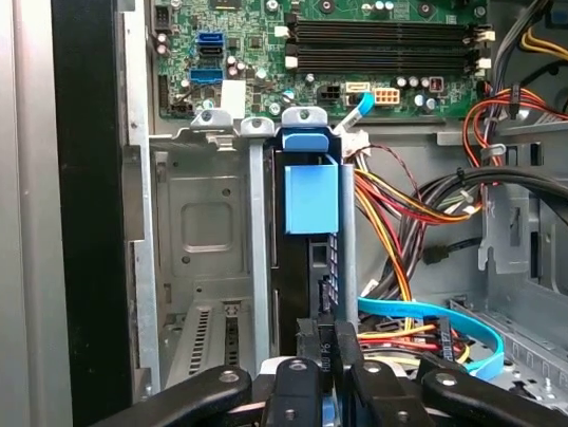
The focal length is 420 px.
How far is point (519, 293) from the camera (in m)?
0.29
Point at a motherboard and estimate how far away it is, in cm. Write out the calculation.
Pixel: (279, 14)
Endpoints: (153, 21), (484, 21)
Size in the image = 484 - 153 = 331 px
True size ≈ 24.1 cm
Distance = focal length · true size / size in the image = 420 · 24.1 / 331 = 30.6 cm
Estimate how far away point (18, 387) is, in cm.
29.7
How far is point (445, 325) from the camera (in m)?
0.17
